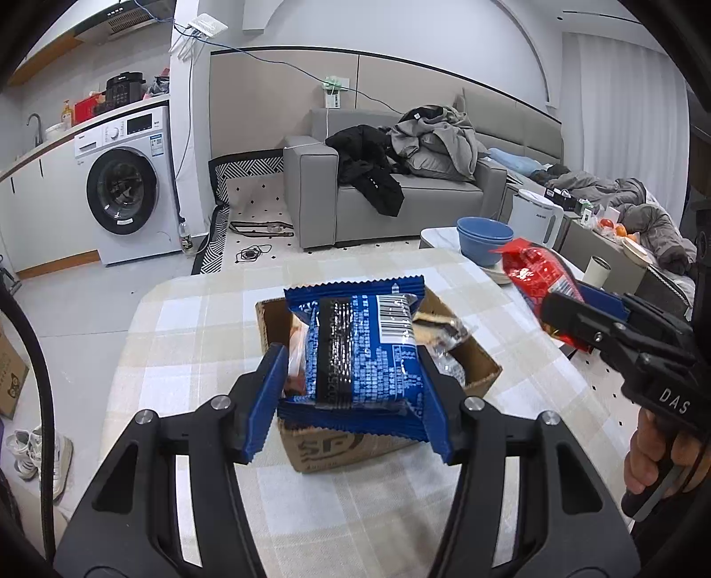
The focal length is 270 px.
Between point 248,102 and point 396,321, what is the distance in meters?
2.222

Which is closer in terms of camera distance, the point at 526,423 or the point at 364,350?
the point at 526,423

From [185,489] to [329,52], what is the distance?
8.291 feet

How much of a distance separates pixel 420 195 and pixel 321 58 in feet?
4.583

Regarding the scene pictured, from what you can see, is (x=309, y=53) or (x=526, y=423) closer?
(x=526, y=423)

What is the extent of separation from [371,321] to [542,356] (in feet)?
1.750

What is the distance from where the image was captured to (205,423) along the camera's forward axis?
0.202 feet

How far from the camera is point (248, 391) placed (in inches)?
3.18

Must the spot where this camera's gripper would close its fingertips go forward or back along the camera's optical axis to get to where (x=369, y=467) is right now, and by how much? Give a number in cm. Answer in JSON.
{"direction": "forward", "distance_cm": 15.8}

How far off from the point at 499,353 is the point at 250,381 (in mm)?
506

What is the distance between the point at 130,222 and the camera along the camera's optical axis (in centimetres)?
140.6

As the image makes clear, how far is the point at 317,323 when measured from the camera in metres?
0.120

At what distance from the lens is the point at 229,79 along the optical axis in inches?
57.88

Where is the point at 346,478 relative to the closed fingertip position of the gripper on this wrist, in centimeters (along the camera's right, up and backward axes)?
(-0.2, -20.6, -14.4)

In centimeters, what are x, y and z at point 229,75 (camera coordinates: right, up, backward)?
(-90.2, 157.7, -144.7)

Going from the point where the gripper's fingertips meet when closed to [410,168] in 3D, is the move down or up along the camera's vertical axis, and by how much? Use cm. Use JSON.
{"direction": "up", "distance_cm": 93.4}

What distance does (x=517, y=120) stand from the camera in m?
2.432

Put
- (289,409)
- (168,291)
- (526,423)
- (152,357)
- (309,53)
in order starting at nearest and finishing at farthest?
(526,423) → (289,409) → (152,357) → (168,291) → (309,53)

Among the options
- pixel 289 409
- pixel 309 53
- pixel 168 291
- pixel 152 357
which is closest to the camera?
pixel 289 409

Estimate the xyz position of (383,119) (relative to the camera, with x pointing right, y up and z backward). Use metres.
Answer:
(0.294, 1.384, -1.970)

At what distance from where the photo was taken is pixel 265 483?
25.5 centimetres

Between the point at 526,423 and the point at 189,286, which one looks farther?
the point at 189,286

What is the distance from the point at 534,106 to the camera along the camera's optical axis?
2401mm

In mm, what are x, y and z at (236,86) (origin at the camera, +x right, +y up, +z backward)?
(-857, 1505, -1523)

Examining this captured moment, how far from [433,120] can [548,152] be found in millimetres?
2583

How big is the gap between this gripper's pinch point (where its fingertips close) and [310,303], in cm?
3.1

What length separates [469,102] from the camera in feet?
7.079
